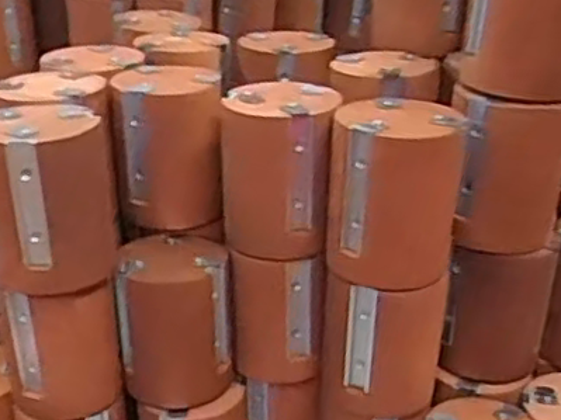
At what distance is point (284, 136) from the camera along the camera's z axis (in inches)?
21.00

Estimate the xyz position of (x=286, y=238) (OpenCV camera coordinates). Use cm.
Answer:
(0.4, 1.9, 55.5)

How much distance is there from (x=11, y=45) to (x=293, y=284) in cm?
53.0

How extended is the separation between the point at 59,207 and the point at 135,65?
181mm

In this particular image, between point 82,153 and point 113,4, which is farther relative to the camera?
point 113,4

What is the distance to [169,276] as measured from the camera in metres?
0.540

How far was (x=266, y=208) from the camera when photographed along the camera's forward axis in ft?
1.826

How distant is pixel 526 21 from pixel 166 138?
24.6 cm

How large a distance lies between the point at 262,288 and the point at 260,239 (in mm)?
38

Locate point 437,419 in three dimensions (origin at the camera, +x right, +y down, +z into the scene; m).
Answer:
(0.108, 0.143, 0.561)

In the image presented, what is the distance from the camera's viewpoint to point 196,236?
596 millimetres

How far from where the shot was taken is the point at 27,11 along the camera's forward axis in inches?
36.37

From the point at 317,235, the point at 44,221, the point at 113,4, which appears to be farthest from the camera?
the point at 113,4

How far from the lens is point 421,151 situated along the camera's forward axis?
484mm

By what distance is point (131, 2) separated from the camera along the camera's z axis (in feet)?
2.933

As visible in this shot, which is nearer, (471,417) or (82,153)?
(82,153)

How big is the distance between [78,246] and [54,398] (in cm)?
11.6

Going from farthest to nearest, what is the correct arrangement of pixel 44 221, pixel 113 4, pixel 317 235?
pixel 113 4
pixel 317 235
pixel 44 221

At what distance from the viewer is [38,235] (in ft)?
1.627

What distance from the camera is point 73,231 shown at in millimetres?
505

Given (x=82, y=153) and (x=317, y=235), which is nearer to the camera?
(x=82, y=153)

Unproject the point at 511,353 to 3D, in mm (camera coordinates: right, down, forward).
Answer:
(167, 104, 602)

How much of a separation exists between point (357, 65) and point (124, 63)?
176 mm
